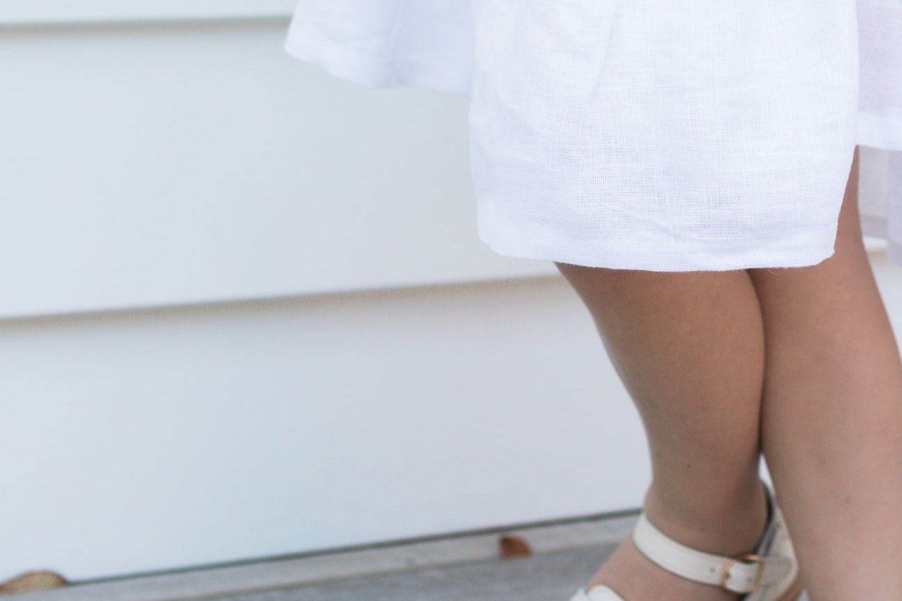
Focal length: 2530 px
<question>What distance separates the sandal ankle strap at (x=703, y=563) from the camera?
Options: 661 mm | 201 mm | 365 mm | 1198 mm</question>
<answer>1198 mm</answer>
